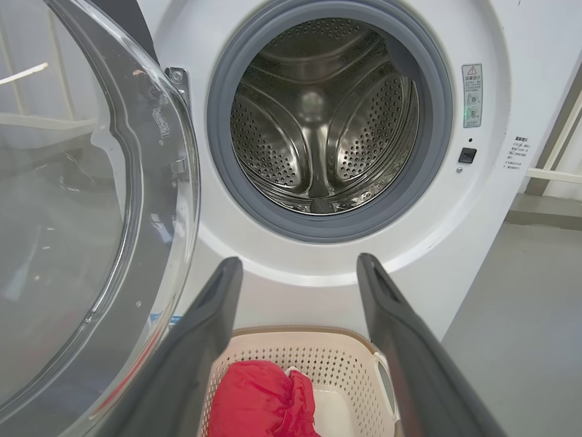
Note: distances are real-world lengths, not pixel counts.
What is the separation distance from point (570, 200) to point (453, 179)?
4.281ft

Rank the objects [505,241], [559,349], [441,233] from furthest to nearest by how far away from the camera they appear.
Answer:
[505,241] > [559,349] > [441,233]

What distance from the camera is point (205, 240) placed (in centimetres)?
43.0

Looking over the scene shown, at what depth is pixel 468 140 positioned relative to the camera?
1.269ft

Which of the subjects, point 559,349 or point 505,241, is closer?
point 559,349

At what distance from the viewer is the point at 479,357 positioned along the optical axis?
2.100 feet

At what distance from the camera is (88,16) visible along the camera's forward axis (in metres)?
0.18

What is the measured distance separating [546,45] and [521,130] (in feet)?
0.33

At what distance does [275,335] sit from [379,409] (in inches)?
7.51

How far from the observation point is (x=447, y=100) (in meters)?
0.36

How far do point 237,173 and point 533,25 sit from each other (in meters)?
0.38

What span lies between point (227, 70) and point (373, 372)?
0.47 m

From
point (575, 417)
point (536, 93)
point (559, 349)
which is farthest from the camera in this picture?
point (559, 349)

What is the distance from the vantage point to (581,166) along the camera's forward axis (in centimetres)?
113.1

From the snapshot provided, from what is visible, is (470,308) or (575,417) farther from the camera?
(470,308)

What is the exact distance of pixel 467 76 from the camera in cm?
34.4

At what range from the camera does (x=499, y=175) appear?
0.40 meters

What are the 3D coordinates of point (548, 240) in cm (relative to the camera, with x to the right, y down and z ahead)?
(100.5, 8.8, 110.3)

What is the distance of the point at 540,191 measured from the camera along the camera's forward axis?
4.076 ft

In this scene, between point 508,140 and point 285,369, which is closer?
point 508,140

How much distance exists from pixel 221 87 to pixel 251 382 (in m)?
0.41

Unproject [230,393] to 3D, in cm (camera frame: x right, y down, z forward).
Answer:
(-8.5, 24.7, 42.9)

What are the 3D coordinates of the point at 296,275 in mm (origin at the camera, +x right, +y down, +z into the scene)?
(7, 93, 487)
